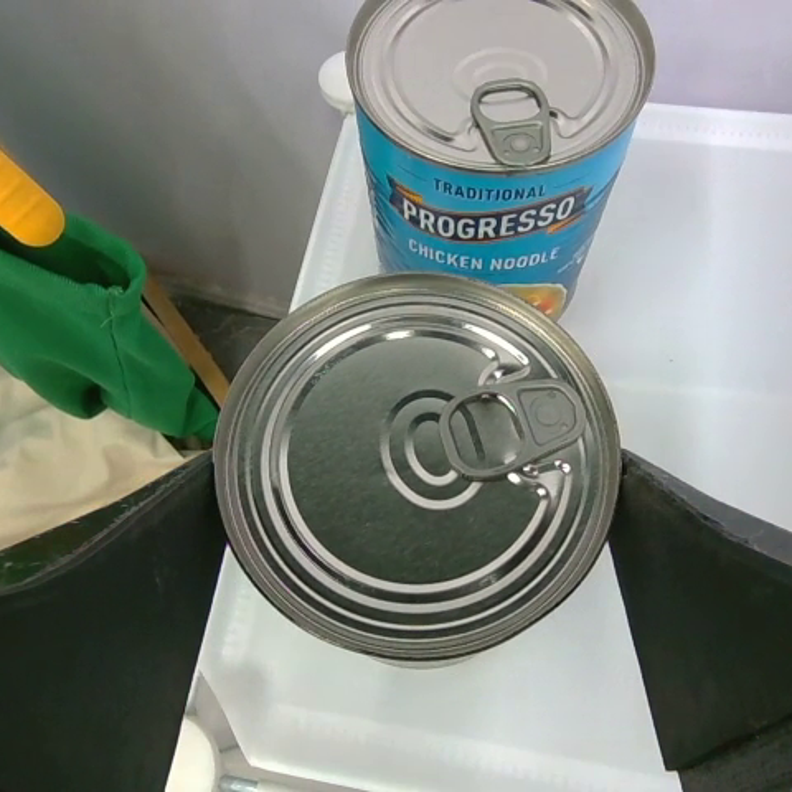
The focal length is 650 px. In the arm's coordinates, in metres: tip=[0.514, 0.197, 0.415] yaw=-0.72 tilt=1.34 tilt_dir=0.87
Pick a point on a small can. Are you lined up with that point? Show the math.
Small can: pixel (497, 106)
Going straight down, the gripper lands at: (414, 470)
Gap right in the image ≈ 0.023 m
Gap up in the image ≈ 0.099 m
Image right, in the arm's axes = (cos(yaw), sin(yaw)) = (cos(-0.72), sin(-0.72)) = (0.752, -0.659)
Image up, in the arm's axes = (-sin(yaw), cos(yaw)) = (0.659, 0.752)
Move = gap right × image right + gap up × image up = 0.023 × (0.752, -0.659) + 0.099 × (0.659, 0.752) = (0.083, 0.059) m
New position = tip + move = (0.514, 0.197) + (0.083, 0.059) = (0.597, 0.256) m
Distance to move = √(0.083² + 0.059²) = 0.102 m
Lined up (within 0.02 m)? 0.102 ≥ 0.02, so no
